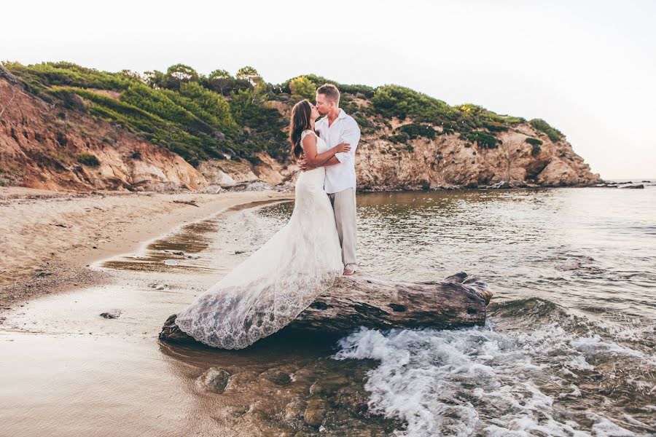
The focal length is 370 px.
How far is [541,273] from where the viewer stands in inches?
318

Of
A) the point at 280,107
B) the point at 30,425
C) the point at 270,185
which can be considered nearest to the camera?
the point at 30,425

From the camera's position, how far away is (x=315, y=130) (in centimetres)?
462

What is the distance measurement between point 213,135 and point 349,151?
44.7 meters

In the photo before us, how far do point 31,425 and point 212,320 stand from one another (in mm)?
1867

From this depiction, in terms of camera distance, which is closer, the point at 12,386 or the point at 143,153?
the point at 12,386

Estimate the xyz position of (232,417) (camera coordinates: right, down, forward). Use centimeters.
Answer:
(-73, 152, 279)

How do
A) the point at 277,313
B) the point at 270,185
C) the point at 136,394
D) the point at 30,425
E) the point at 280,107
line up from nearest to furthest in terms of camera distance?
the point at 30,425
the point at 136,394
the point at 277,313
the point at 270,185
the point at 280,107

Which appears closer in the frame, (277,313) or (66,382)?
(66,382)

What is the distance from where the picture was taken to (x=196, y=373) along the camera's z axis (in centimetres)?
344

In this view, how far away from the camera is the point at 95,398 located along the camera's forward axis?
9.08 feet

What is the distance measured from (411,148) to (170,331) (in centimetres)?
5022

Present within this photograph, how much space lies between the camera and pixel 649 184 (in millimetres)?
61094

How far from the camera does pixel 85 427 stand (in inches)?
95.3

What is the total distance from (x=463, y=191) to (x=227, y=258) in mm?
41157

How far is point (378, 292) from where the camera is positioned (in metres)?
4.56

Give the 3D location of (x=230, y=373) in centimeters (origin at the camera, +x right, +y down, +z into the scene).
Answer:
(-93, 149, 351)

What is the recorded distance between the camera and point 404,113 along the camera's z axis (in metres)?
57.9

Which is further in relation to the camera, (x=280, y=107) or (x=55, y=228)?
(x=280, y=107)

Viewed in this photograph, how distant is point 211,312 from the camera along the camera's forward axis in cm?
418

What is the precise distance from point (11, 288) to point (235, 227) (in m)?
10.6

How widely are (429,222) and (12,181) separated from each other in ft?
74.8

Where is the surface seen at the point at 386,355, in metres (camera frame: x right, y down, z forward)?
(0.64, 1.51, 4.02)
